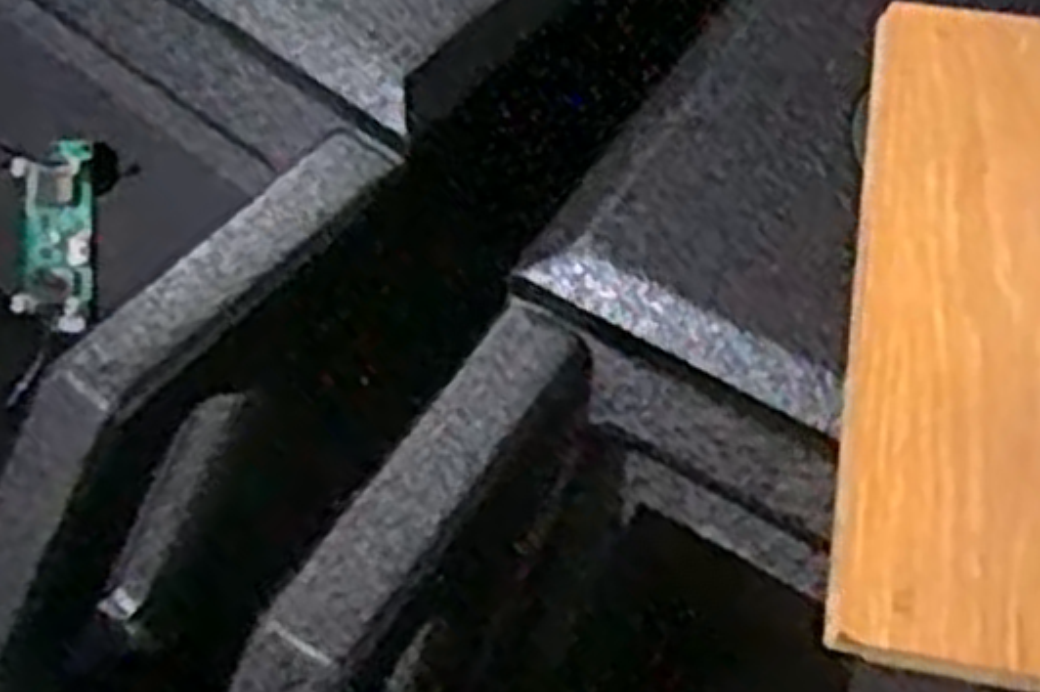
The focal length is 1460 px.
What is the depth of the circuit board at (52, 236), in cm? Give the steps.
Edge pixels: (57, 141), (57, 333)
True size ≈ 9.1 cm
Size in pixels = 333 − 141 = 192 px
Distance = focal length × true size / size in pixels = 1460 × 9.1 / 192 = 69.2 cm
